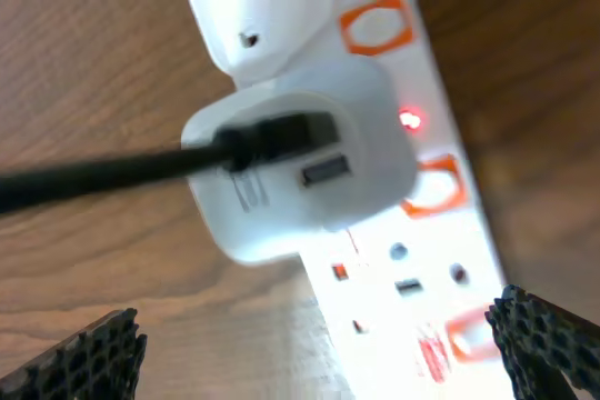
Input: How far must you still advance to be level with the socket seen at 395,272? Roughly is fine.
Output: 0.03 metres
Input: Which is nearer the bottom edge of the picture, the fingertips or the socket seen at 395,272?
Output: The fingertips
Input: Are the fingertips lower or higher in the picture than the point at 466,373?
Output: Higher
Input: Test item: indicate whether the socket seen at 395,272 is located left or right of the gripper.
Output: Right
